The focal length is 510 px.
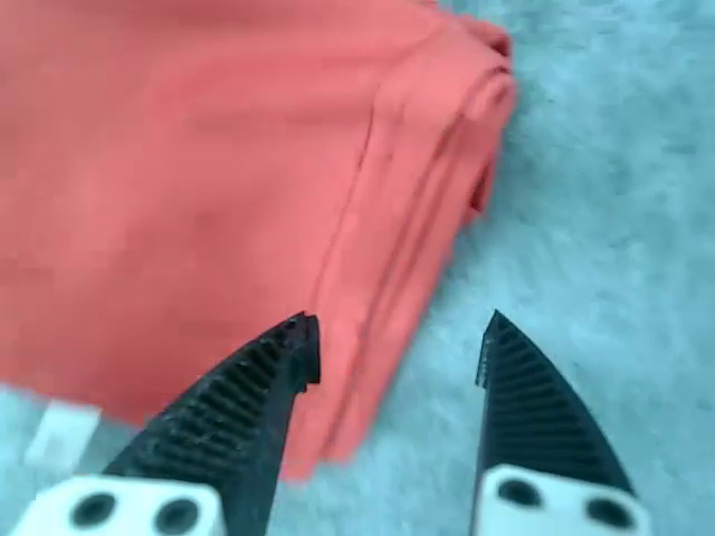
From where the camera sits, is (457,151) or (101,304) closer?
(457,151)

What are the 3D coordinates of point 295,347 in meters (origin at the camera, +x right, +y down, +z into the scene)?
(-0.013, 0.020, 0.117)

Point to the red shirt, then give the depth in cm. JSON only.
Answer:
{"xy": [168, 190], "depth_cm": 16.4}

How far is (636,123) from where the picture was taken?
0.476ft

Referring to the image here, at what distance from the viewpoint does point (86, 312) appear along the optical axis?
176 millimetres

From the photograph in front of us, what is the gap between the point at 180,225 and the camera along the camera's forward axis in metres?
0.167

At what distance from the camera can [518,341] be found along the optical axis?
0.116 meters

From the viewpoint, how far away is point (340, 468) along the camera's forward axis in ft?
0.620

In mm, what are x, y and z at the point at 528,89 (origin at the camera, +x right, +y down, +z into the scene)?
(51, -49, 146)

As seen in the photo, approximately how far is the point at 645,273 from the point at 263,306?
0.401ft

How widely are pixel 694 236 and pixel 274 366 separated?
129mm

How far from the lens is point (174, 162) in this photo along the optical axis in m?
0.161

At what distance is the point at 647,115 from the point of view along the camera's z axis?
0.473ft

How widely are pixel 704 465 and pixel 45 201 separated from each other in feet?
0.782

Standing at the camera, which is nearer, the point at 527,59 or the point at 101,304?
the point at 527,59

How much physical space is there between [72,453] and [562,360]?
18.7cm

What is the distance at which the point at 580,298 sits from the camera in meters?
0.161
